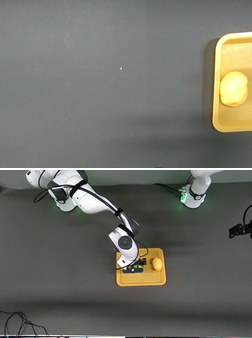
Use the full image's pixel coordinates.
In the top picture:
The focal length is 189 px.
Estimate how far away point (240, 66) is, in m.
0.52
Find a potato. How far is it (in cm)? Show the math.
Pixel: (233, 89)
Endpoints: (233, 71), (233, 106)
Apparent span = 106 - 71 = 35 px
True span ~ 9.2 cm
Distance from the camera = focal length * true span / apparent span = 189 * 9.2 / 35 = 49.7 cm
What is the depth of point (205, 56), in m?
0.51
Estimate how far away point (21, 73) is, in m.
0.54
